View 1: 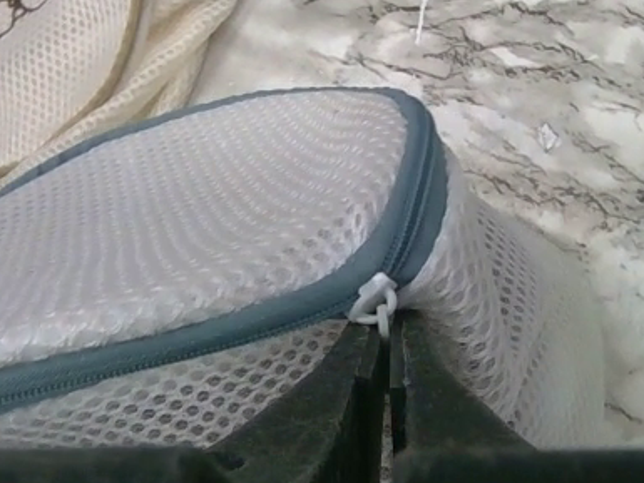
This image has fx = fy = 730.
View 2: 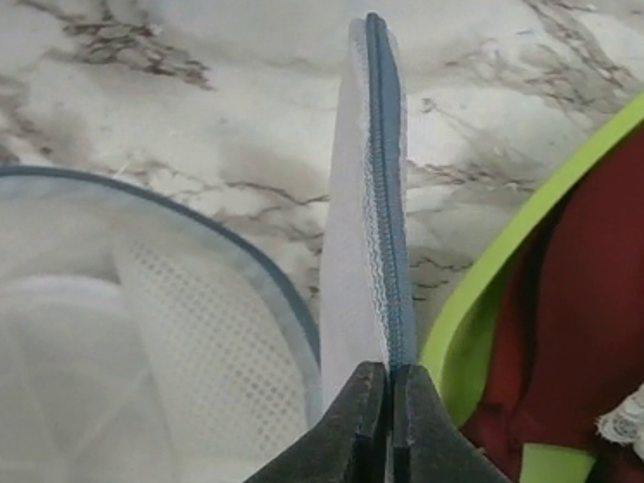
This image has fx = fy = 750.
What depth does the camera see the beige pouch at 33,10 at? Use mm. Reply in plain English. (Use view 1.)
375 mm from the camera.
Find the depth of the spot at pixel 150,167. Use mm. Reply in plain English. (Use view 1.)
Depth: 204 mm.
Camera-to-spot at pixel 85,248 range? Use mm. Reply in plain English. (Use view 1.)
Approximately 174 mm.
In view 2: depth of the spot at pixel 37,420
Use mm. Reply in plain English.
Around 324 mm.
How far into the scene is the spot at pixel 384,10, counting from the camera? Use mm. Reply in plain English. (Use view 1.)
313 mm from the camera.
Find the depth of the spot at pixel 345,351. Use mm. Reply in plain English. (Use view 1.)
About 116 mm from the camera.
